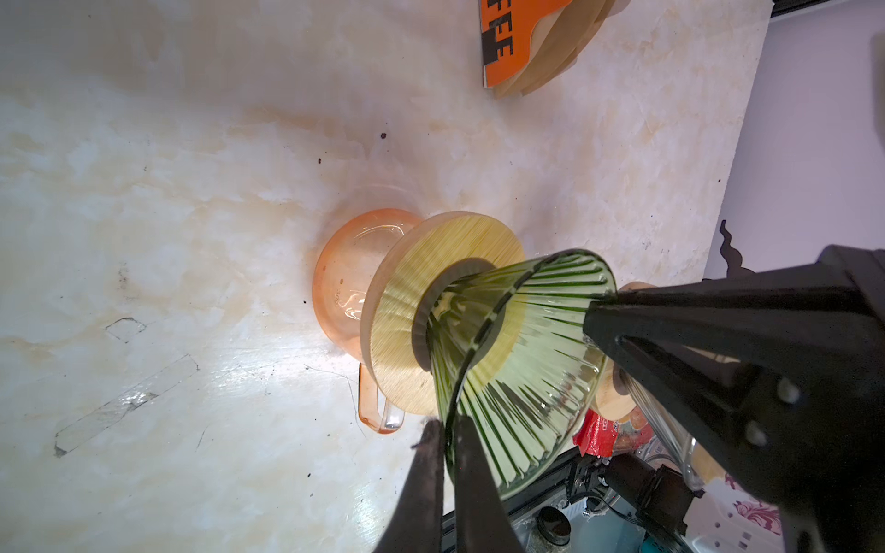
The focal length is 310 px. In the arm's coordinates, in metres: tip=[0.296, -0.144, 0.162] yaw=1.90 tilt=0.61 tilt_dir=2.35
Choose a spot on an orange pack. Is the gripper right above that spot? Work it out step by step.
Orange pack: pixel (507, 37)
Spot straight below the gripper: (381, 364)
Gap right in the image ≈ 0.132 m
Gap up in the image ≈ 0.172 m
Image right, in the arm's axes = (cos(yaw), sin(yaw)) = (cos(1.90), sin(1.90)) = (-0.323, 0.946)
Image up, in the arm's axes = (-sin(yaw), cos(yaw)) = (-0.946, -0.323)
Move = gap right × image right + gap up × image up = 0.132 × (-0.323, 0.946) + 0.172 × (-0.946, -0.323) = (-0.205, 0.069) m
Target = tip + move = (0.296, -0.144) + (-0.205, 0.069) = (0.091, -0.075) m
Length of the move = √((-0.205)² + 0.069²) = 0.216 m
Lined up (within 0.02 m)? 0.216 ≥ 0.02, so no
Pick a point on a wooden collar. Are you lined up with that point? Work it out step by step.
Wooden collar: pixel (412, 304)
Spot straight below the gripper: (381, 364)
Gap right in the image ≈ 0.015 m
Gap up in the image ≈ 0.023 m
Image right, in the arm's axes = (cos(yaw), sin(yaw)) = (cos(1.90), sin(1.90)) = (-0.323, 0.946)
Image up, in the arm's axes = (-sin(yaw), cos(yaw)) = (-0.946, -0.323)
Move = gap right × image right + gap up × image up = 0.015 × (-0.323, 0.946) + 0.023 × (-0.946, -0.323) = (-0.027, 0.007) m
Target = tip + move = (0.296, -0.144) + (-0.027, 0.007) = (0.269, -0.137) m
Length of the move = √((-0.027)² + 0.007²) = 0.028 m
Lined up (within 0.02 m)? 0.028 ≥ 0.02, so no
